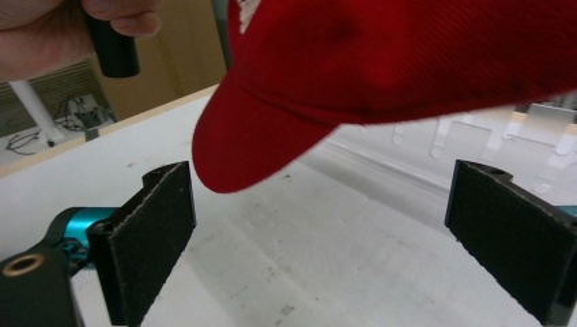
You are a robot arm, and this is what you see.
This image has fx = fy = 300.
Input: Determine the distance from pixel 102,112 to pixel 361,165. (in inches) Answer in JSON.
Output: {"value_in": 87.1}
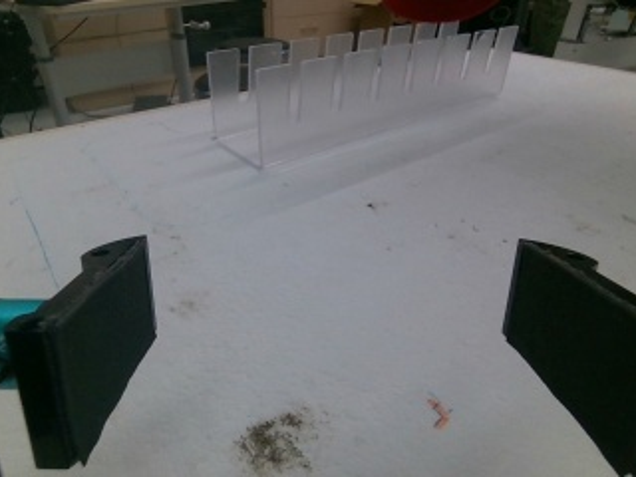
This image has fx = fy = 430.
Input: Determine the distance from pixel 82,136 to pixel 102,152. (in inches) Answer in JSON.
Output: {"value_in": 1.8}
